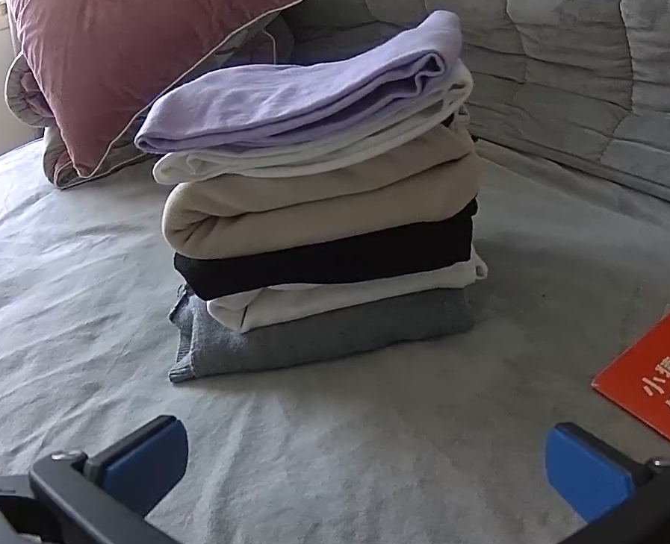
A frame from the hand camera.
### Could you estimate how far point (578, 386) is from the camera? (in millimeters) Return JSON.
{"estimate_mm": 299}

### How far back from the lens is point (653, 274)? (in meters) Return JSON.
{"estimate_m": 0.372}

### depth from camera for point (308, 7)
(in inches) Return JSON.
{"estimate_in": 35.5}

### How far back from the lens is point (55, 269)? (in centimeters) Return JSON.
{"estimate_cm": 57.4}

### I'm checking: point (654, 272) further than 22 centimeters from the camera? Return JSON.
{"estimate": true}

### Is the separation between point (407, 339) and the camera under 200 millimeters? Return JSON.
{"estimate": false}

